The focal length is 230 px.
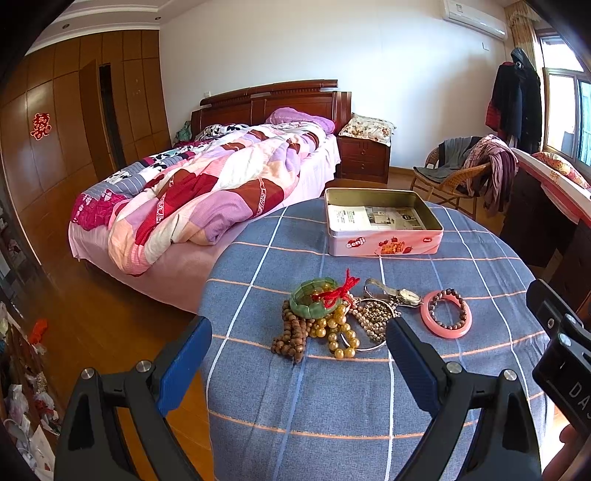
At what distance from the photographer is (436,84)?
5.017 ft

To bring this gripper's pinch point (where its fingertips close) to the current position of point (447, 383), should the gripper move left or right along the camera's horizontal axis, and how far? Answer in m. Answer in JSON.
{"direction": "right", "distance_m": 0.052}

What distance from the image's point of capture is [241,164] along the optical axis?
0.901m

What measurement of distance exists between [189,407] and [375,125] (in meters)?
2.491

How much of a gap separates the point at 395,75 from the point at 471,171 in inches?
64.43

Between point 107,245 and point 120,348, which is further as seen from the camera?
point 120,348

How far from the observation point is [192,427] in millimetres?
599

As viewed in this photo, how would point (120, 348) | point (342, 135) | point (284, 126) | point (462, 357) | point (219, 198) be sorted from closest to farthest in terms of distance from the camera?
point (462, 357) < point (219, 198) < point (120, 348) < point (284, 126) < point (342, 135)

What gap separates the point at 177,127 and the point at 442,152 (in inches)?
134.70

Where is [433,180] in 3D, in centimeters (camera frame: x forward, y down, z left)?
(112.8, -44.5, -80.4)

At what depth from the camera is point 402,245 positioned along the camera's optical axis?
0.328m

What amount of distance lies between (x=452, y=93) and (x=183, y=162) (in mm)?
2601

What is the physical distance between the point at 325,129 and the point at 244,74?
4.586ft

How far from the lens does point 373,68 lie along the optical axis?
1669 millimetres

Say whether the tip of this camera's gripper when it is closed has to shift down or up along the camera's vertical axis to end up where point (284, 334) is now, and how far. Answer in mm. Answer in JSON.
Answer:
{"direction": "down", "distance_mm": 50}

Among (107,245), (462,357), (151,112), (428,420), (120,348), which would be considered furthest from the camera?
(151,112)

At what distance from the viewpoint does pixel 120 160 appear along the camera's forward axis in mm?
2040

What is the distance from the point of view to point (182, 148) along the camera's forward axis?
5.955 ft

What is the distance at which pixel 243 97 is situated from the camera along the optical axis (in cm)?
215.1

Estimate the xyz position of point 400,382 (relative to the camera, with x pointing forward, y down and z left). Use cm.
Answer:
(18.3, 12.5, -10.1)

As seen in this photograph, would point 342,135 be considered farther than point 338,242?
Yes

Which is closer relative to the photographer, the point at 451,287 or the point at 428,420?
the point at 428,420

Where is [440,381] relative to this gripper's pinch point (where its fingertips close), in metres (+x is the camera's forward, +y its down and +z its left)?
(-0.074, 0.008, -0.048)

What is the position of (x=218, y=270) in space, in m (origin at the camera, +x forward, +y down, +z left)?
(0.327, 0.024, 0.119)

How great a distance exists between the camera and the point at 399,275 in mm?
305

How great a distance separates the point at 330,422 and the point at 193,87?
3541 millimetres

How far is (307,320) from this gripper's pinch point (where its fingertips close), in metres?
0.114
